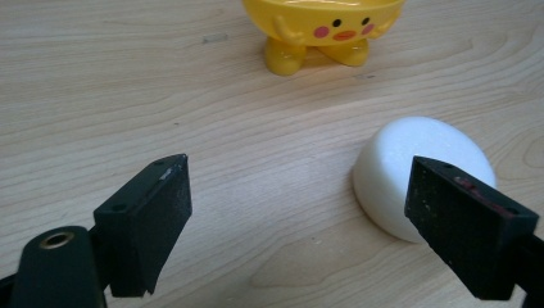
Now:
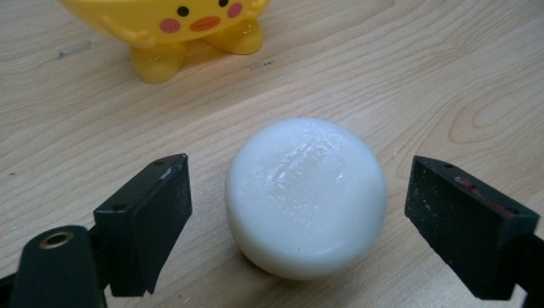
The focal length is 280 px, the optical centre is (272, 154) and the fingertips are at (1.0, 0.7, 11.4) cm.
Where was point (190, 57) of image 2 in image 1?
[307, 60]
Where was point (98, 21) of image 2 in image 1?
[271, 19]
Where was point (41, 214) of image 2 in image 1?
[201, 158]
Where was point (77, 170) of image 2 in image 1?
[225, 130]
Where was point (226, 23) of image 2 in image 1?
[356, 38]
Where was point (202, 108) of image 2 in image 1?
[320, 101]
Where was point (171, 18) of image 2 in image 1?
[325, 26]
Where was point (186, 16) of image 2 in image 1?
[337, 26]
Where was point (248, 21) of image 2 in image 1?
[363, 40]
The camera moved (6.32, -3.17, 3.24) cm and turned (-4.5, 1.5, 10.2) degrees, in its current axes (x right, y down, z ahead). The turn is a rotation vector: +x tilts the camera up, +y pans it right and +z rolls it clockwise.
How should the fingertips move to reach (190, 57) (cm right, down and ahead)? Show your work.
In image 1: (307, 60)
Lens distortion: small
Corrected for the turn = (307, 60) rotated by (4.5, -1.5, -10.2) degrees = (281, 31)
Disparity in x = 281 - 190 = 91 px
Pixels from centre = 281 - 272 = 9 px
Depth = (focal length * move right - pixels from centre * move ahead) / disparity = (280 * 6.32 - 9 * 3.24) / 91 = (1769.6 - 29.16) / 91 = 1740.44 / 91 = 19.1 cm
Right of the camera = (x - centre x) * depth / focal length = (190 - 272) * 19.1 / 280 = -5.6 cm
Down from the camera = (y - centre y) * depth / focal length = (57 - 154) * 19.1 / 280 = -6.6 cm
From the fingertips = (right, down, depth) - fingertips = (-5.6, -6.6, 19.1) - (1.0, 0.7, 11.4) = (-6.6, -7.3, 7.7) cm
Between the fingers? no
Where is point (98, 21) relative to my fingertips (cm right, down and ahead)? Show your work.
In image 1: (271, 19)
Lens distortion: small
Corrected for the turn = (271, 19) rotated by (4.5, -1.5, -10.2) degrees = (237, -6)
Disparity in x = 237 - 98 = 139 px
Pixels from centre = 237 - 272 = -35 px
Depth = (focal length * move right - pixels from centre * move ahead) / disparity = (280 * 6.32 - (-35) * 3.24) / 139 = (1769.6 - (-113.4)) / 139 = 1883 / 139 = 13.5 cm
Right of the camera = (x - centre x) * depth / focal length = (98 - 272) * 13.5 / 280 = -8.4 cm
Down from the camera = (y - centre y) * depth / focal length = (21 - 154) * 13.5 / 280 = -6.4 cm
From the fingertips = (right, down, depth) - fingertips = (-8.4, -6.4, 13.5) - (1.0, 0.7, 11.4) = (-9.4, -7.1, 2.1) cm
Between the fingers? no
